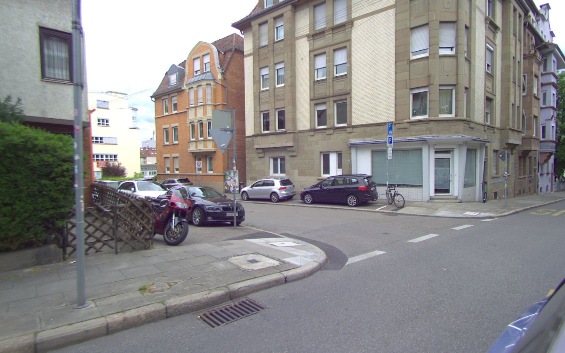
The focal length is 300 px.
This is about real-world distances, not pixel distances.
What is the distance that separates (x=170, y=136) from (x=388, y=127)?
24.0 metres

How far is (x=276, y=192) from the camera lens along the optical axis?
19.2 m

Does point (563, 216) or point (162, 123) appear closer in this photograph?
point (563, 216)

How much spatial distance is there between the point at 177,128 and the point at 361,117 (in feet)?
66.2

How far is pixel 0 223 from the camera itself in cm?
431

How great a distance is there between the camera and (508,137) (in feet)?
70.5

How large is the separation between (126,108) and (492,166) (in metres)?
68.9

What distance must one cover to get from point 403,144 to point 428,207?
4122mm

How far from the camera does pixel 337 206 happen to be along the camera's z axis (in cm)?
1637

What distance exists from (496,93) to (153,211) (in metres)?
22.4

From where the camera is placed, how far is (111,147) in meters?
64.6

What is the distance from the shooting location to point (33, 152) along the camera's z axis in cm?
445

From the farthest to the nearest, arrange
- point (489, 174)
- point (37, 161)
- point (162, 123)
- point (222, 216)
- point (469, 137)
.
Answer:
1. point (162, 123)
2. point (489, 174)
3. point (469, 137)
4. point (222, 216)
5. point (37, 161)

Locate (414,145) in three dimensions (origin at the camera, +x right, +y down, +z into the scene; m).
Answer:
(7.38, -1.69, 17.19)

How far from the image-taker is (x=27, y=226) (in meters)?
4.53

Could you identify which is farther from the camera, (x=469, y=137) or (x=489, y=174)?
(x=489, y=174)

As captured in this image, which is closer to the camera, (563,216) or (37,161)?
(37,161)

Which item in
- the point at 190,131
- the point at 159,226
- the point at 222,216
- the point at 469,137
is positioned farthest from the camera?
the point at 190,131

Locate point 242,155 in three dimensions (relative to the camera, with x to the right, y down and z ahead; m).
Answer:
(-3.91, -1.97, 29.10)

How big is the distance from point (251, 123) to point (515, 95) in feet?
62.6

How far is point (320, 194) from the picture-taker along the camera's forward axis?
17.3 metres

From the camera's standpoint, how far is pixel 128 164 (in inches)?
2652

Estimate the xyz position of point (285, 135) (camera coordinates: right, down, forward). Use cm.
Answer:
(20, -288, 2210)
